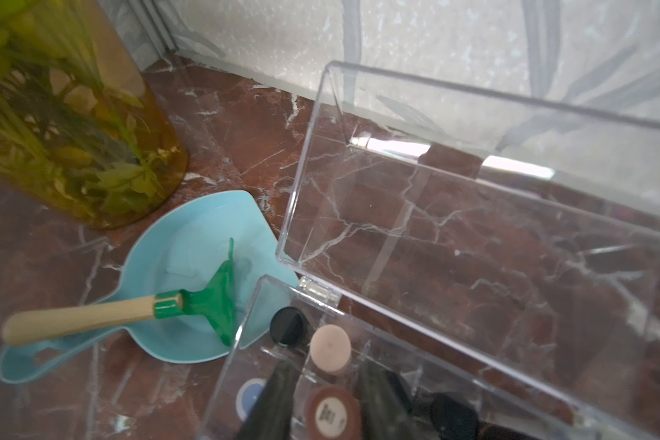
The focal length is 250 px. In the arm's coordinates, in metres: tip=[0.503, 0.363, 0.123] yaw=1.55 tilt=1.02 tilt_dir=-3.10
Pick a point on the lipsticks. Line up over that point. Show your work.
Lipsticks: pixel (330, 350)
Spot straight below the gripper: (329, 374)
Gap right in the picture: about 0.001 m
Gap up in the picture: about 0.010 m
Picture right, in the arm's axes = (cos(yaw), sin(yaw)) = (cos(1.55), sin(1.55)) = (0.021, 1.000)
Picture up, in the arm's axes = (-sin(yaw), cos(yaw)) = (-1.000, 0.021)
Move = gap right * picture right + gap up * picture up = 0.001 * (0.021, 1.000) + 0.010 * (-1.000, 0.021) = (-0.010, 0.001) m
Goal = tip + move = (0.503, 0.363) + (-0.010, 0.001) = (0.493, 0.364) m
Length of the move = sqrt((-0.010)^2 + 0.001^2) = 0.010 m
Lined up already (within 0.02 m)? 0.010 < 0.02, so yes
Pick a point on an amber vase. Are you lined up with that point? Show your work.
Amber vase: pixel (71, 117)
Spot straight below the gripper: (329, 374)
Gap right in the picture: about -0.218 m
Gap up in the picture: about 0.177 m
Picture right, in the arm's axes = (cos(yaw), sin(yaw)) = (cos(1.55), sin(1.55)) = (0.021, 1.000)
Picture up, in the arm's axes = (-sin(yaw), cos(yaw)) = (-1.000, 0.021)
Move = gap right * picture right + gap up * picture up = -0.218 * (0.021, 1.000) + 0.177 * (-1.000, 0.021) = (-0.182, -0.214) m
Goal = tip + move = (0.503, 0.363) + (-0.182, -0.214) = (0.321, 0.149) m
Length of the move = sqrt((-0.182)^2 + (-0.214)^2) = 0.281 m
Lined up (within 0.02 m)? 0.281 >= 0.02, so no
